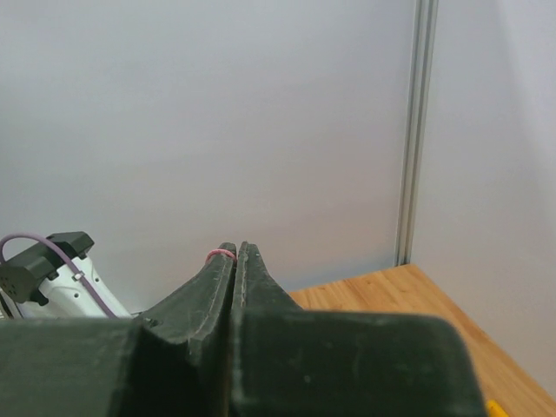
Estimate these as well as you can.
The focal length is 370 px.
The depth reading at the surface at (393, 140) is 93 cm.
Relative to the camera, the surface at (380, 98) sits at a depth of 88 cm.
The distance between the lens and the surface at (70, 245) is 48 cm.
